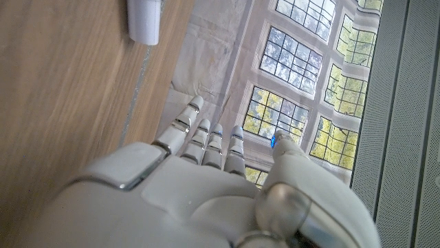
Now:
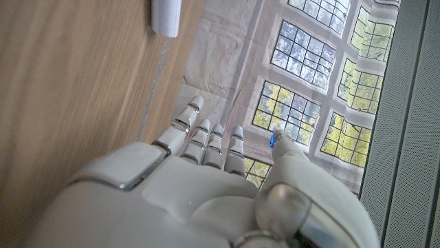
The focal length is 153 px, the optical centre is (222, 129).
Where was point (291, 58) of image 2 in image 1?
[279, 64]
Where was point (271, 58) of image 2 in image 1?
[260, 63]
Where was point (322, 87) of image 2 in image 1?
[309, 92]
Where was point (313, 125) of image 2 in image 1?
[301, 129]
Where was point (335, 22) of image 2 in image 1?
[321, 29]
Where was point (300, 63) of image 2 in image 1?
[288, 69]
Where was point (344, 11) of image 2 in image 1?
[329, 18]
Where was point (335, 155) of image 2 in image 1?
[323, 158]
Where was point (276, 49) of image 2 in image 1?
[264, 55]
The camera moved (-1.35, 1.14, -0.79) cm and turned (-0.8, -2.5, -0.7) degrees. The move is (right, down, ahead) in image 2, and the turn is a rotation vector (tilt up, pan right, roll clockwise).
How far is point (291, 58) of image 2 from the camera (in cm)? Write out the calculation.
Match in image 1: (279, 64)
Lens distortion: small, but non-square pixels can throw off triangulation
Depth by eye ~ 60.1 cm
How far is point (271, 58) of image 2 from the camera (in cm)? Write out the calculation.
Match in image 1: (260, 63)
Lens distortion: small, but non-square pixels can throw off triangulation
Depth by eye ~ 58.7 cm
